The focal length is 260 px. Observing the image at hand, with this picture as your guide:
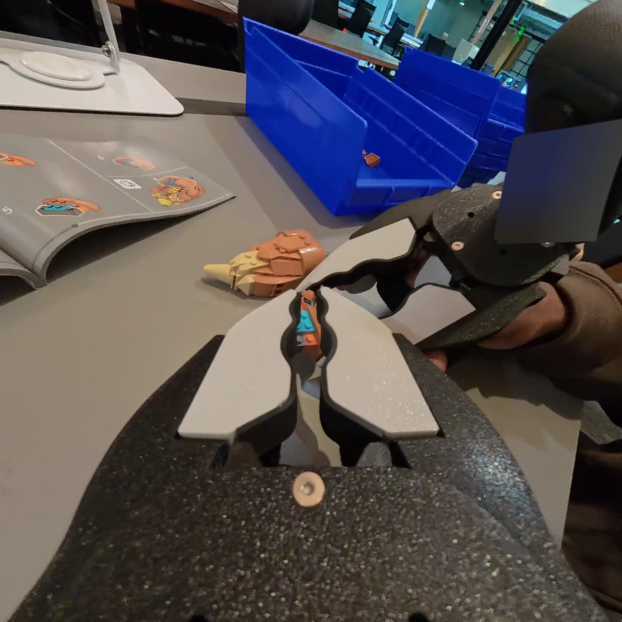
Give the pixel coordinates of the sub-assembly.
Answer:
(307, 323)

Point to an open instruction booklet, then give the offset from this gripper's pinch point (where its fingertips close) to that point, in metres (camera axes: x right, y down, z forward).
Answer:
[101, 188], offset (-0.162, -0.085, 0.058)

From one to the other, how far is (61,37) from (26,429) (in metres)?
1.736

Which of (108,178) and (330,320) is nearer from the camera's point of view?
(330,320)

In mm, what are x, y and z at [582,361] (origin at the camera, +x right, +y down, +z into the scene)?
(204, 38, 196)

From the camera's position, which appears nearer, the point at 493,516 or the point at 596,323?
the point at 493,516

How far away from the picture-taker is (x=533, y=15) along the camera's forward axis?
446.9 centimetres

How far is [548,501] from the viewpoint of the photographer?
18.4cm

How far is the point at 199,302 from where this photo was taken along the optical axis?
0.191m

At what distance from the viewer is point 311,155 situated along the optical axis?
0.315 m

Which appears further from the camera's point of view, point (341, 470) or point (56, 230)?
point (56, 230)

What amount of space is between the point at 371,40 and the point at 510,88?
5.853m

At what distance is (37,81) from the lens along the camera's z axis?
28.2 centimetres

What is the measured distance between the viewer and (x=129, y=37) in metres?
1.360

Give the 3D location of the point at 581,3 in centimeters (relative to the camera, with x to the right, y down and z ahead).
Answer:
(416.4, -472.6, 401.0)

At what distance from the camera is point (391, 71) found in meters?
2.506

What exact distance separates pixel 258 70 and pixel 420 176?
0.892ft

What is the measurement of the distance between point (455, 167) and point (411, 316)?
334 millimetres

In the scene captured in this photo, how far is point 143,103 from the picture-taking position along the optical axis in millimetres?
327
